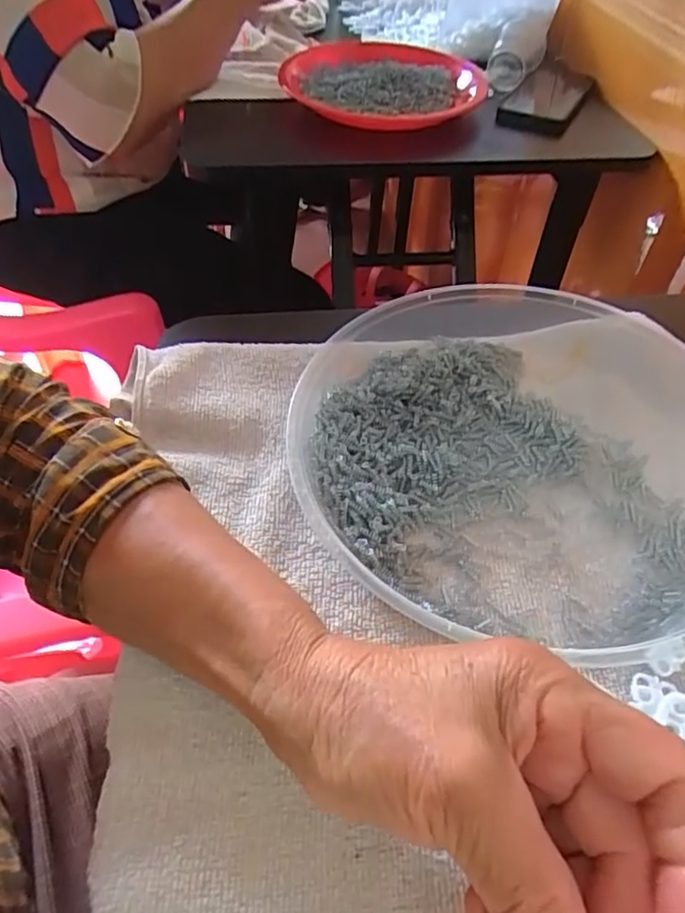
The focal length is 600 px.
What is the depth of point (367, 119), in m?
0.703
